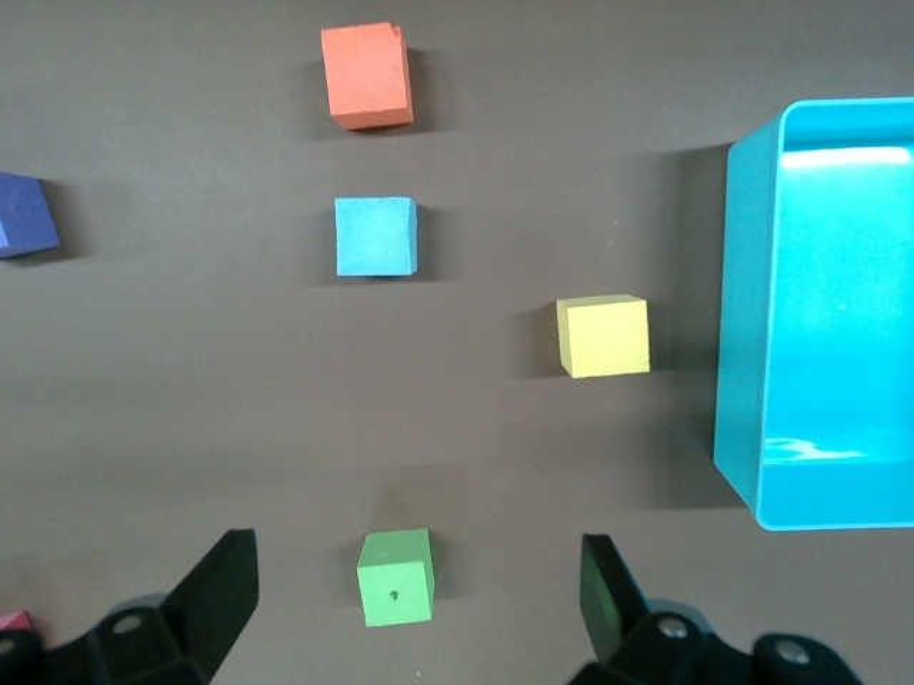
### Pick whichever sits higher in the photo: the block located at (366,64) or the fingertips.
the block located at (366,64)

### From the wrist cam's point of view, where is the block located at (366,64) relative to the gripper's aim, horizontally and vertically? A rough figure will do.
6 cm to the left, then 24 cm up

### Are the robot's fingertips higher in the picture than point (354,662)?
yes

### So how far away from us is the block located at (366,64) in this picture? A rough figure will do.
42 cm

